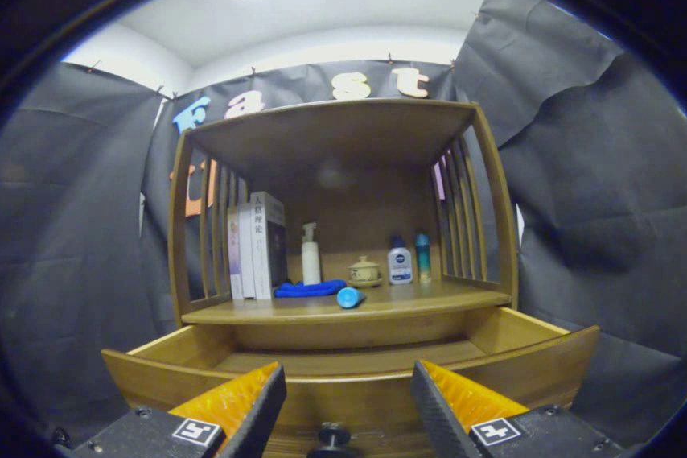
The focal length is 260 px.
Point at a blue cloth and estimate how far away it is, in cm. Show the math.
Position in the image: (322, 290)
Endpoints: (274, 292), (345, 286)
Span in the image = sqrt((345 - 274)^2 + (292 - 286)^2) = 71 px
Real span ≈ 16.0 cm
Distance from the camera = focal length * real span / span in the image = 260 * 16.0 / 71 = 58.6 cm
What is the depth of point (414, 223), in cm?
69.7
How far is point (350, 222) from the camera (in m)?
0.703
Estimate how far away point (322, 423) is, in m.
0.155
